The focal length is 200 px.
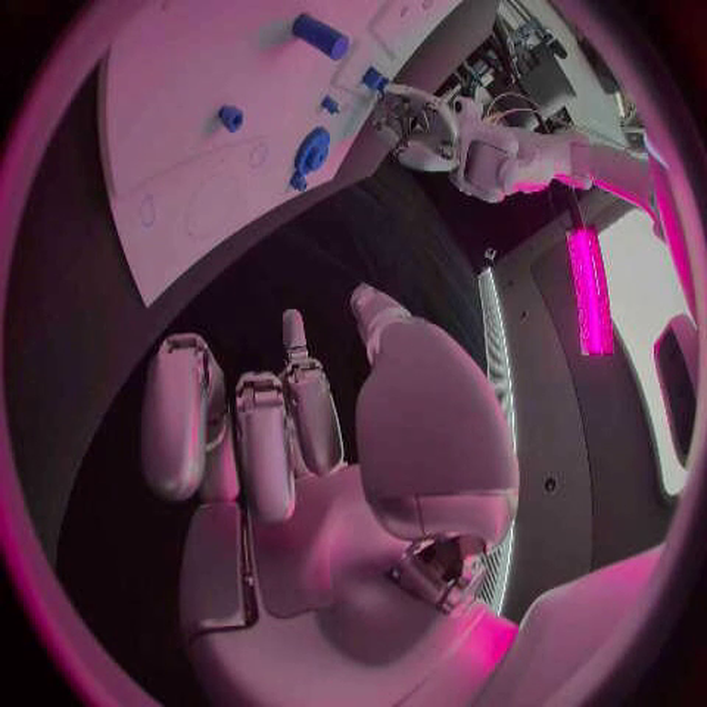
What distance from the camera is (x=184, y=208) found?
114mm

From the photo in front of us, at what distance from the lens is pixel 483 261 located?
2.15m

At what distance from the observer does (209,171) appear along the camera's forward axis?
0.369 feet

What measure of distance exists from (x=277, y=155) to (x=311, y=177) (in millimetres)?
124

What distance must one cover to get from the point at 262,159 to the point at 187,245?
10.2 cm

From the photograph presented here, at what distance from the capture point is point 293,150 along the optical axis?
188 millimetres

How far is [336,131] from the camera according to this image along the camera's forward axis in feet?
0.72

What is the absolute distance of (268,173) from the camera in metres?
0.18

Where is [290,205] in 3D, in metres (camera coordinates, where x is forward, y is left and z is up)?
(0.308, 0.100, 0.210)

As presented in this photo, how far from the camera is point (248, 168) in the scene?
150 millimetres

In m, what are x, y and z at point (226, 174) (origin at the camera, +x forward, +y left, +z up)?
(0.131, 0.108, 0.128)

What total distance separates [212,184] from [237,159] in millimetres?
29

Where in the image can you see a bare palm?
(317, 488)

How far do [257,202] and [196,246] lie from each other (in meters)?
0.09

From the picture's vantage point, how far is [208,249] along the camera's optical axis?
17.9 cm
